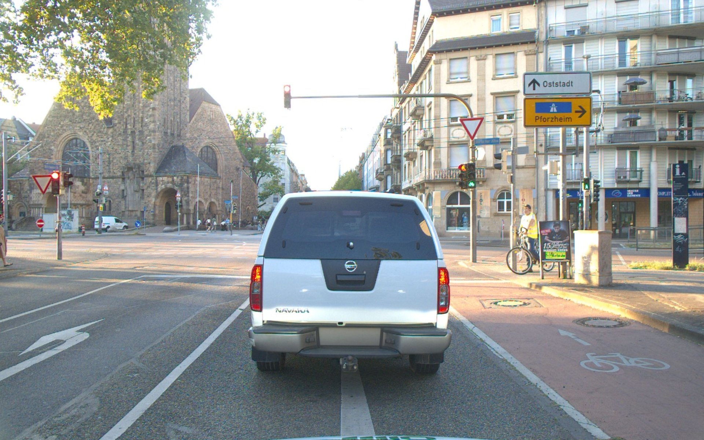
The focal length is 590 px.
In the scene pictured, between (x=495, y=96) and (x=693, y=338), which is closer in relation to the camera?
(x=693, y=338)

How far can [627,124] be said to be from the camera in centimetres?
4625

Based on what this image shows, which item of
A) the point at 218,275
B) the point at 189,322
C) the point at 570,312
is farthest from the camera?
the point at 218,275

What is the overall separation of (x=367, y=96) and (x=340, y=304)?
16670mm

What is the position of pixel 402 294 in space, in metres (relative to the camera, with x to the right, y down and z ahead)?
(0.37, 0.63, 5.00)

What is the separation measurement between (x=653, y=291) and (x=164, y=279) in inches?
419

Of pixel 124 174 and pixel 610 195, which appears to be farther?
pixel 124 174

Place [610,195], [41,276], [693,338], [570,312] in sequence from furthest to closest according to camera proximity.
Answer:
1. [610,195]
2. [41,276]
3. [570,312]
4. [693,338]

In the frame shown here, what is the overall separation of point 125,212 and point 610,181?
5981 centimetres

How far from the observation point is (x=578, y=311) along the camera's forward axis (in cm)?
933

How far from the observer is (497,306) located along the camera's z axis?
10.2m

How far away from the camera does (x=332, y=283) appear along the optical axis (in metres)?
5.02

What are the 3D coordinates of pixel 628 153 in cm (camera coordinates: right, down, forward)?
(2110, -465, 4618)

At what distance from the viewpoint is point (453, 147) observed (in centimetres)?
5114

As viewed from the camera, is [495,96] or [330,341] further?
[495,96]

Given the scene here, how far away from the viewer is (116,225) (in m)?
73.7

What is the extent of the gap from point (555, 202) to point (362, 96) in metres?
31.7

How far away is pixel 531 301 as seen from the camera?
10.5 m

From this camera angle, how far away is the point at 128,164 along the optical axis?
255 ft

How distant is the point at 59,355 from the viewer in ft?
21.4

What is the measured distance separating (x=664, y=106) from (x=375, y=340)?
4785 cm

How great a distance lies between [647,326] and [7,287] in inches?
524

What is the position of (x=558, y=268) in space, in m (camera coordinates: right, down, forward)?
(5.55, 1.37, 16.36)
